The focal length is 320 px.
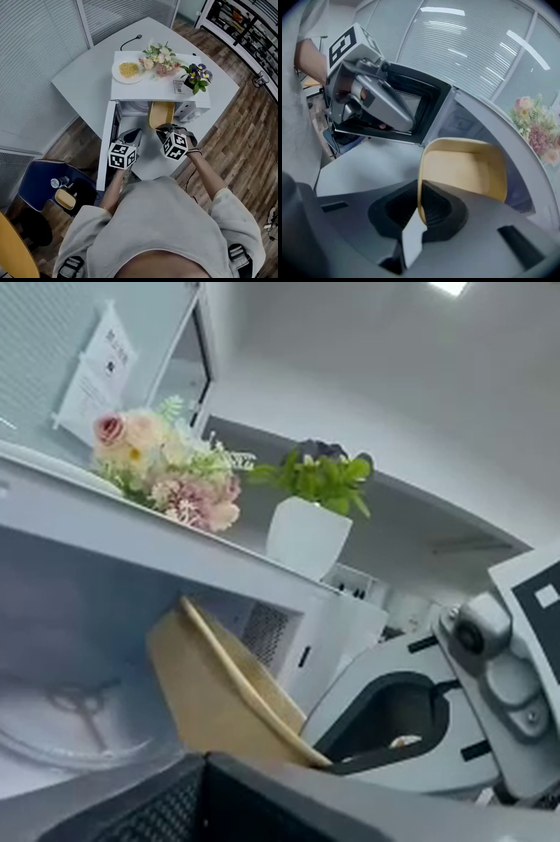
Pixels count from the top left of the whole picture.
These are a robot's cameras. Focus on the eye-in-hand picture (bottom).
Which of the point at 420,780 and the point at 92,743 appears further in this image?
the point at 92,743

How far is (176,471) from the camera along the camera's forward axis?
1.006 ft

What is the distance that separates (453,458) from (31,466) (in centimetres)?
316.7

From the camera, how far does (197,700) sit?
0.158 m

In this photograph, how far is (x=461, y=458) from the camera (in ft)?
8.937

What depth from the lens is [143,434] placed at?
263 millimetres

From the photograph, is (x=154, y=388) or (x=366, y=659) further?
(x=154, y=388)

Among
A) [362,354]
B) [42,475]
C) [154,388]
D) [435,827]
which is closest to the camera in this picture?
[435,827]

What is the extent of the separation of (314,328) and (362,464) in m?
3.037

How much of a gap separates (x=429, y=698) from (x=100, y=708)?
0.982 ft

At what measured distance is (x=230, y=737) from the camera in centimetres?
13.9

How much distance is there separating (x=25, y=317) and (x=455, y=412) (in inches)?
122.51

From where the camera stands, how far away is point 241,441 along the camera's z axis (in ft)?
9.558

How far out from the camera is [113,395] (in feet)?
3.718

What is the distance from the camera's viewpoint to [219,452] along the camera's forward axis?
1.070ft

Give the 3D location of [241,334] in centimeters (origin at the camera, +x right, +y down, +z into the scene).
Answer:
(-26.2, -199.4, 258.9)

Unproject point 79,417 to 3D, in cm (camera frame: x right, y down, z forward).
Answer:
(-67.5, -53.0, 96.3)
